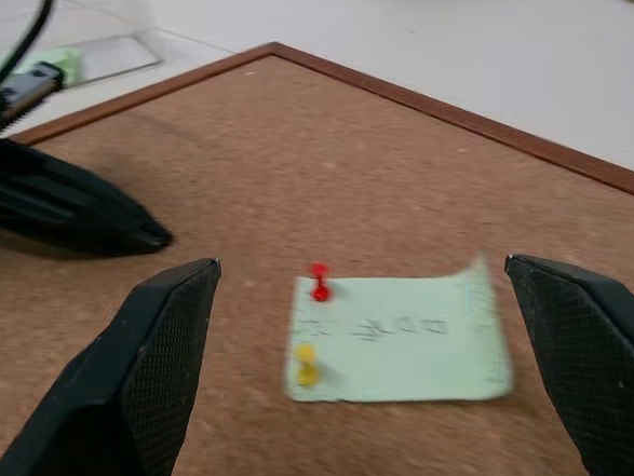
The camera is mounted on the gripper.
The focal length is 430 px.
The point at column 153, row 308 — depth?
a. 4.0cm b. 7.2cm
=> b.
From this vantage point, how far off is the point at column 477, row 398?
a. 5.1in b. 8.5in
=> a.
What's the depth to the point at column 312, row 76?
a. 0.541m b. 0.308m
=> b.
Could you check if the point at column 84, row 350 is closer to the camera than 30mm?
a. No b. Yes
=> a.
